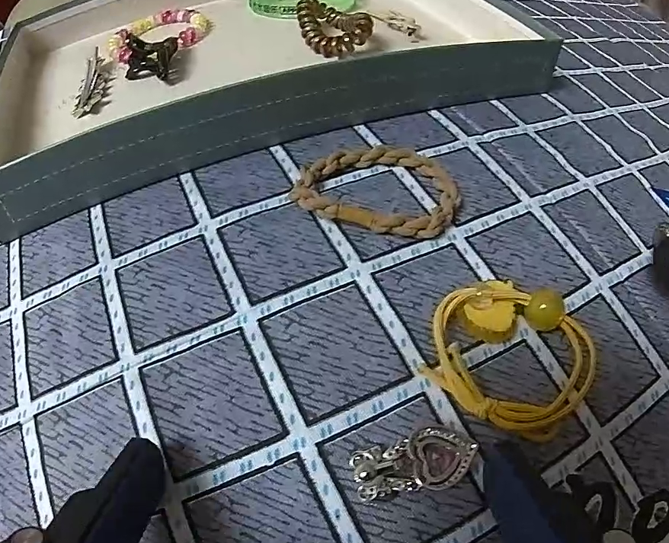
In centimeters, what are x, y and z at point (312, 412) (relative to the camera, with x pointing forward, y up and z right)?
(12.4, -3.8, -0.6)

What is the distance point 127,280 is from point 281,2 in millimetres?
216

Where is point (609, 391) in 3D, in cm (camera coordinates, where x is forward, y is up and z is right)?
(12.8, -3.6, 8.9)

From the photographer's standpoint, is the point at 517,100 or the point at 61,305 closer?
the point at 61,305

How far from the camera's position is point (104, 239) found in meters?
0.16

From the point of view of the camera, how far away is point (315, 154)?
0.19 m

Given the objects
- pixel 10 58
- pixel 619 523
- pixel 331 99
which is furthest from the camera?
pixel 10 58

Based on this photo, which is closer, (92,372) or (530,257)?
(92,372)

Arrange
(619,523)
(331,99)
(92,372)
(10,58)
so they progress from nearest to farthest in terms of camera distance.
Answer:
(619,523), (92,372), (331,99), (10,58)

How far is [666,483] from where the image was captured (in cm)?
10.9

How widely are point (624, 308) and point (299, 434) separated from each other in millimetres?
123

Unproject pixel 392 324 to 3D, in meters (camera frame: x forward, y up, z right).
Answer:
(0.142, -0.016, 0.018)

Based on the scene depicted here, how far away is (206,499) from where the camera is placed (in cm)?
10.8

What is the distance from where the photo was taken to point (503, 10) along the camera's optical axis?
0.795 feet

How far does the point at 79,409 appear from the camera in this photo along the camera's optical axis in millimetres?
122

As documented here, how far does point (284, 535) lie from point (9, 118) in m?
0.25

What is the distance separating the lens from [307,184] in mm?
175

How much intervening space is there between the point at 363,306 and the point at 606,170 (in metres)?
0.15

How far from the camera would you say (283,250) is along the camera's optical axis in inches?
6.25

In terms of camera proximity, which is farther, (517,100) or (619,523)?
(517,100)

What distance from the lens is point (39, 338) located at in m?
0.14

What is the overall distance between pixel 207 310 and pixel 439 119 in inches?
5.49

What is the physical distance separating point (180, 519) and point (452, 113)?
0.667ft
